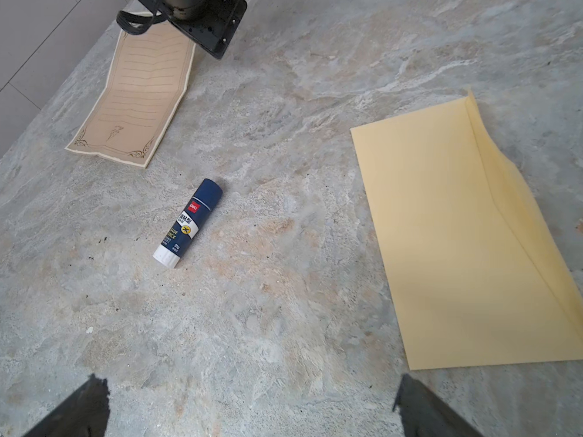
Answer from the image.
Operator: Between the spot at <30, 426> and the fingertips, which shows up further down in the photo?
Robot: In the photo, the spot at <30, 426> appears further down.
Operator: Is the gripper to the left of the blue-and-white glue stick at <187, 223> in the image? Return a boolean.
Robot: false
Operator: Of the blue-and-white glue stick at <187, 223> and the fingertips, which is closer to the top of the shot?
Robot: The blue-and-white glue stick at <187, 223> is nearer the top of the shot than the fingertips.
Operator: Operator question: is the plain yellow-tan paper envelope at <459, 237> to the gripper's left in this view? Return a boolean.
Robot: false
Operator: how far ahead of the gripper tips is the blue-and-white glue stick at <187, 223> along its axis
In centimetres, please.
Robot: That'd be 21.5 centimetres.
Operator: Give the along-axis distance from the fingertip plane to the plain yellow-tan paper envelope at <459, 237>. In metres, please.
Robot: About 0.145 metres, forward only.
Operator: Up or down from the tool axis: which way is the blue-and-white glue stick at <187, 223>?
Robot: For pointing at the blue-and-white glue stick at <187, 223>, the required vertical shift in the tool frame is down.
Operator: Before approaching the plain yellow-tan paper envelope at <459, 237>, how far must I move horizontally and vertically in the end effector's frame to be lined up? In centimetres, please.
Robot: Move the gripper 17.1 centimetres to the right and 2.5 centimetres down.
